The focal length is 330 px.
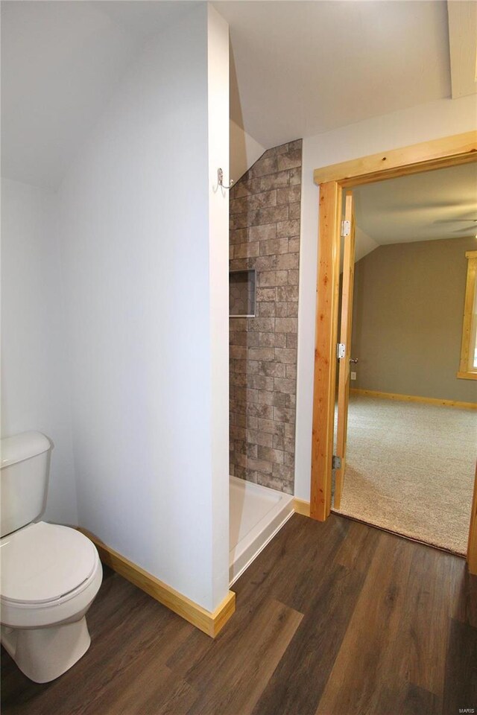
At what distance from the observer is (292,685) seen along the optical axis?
47.6 inches

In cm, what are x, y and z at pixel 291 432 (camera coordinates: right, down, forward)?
(37, 51, 225)

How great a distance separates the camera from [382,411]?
4.68 metres

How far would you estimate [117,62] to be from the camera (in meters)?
1.33

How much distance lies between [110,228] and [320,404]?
5.01 feet

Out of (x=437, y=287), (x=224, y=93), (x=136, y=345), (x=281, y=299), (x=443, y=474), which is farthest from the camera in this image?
(x=437, y=287)

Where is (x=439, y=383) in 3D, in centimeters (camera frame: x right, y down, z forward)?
(306, 40, 501)

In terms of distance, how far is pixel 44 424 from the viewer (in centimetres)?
179

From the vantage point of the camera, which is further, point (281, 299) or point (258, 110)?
point (281, 299)

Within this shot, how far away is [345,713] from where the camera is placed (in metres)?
1.12

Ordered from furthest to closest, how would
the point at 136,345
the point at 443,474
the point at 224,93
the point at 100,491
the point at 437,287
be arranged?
the point at 437,287 > the point at 443,474 > the point at 100,491 > the point at 136,345 > the point at 224,93

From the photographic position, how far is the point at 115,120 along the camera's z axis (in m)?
1.43

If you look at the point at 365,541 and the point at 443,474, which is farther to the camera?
the point at 443,474

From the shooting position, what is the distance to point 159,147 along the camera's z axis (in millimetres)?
1290

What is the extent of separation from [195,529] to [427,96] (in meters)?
2.27

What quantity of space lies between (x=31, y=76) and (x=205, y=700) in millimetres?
2381

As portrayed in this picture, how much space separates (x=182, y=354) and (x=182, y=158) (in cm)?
74

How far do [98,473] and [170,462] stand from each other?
24.3 inches

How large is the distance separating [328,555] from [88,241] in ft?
6.96

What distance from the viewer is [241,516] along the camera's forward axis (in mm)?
2117

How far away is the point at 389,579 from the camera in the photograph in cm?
169

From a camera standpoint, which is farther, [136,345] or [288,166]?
[288,166]

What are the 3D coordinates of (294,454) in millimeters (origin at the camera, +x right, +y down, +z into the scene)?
(387, 669, 2260)
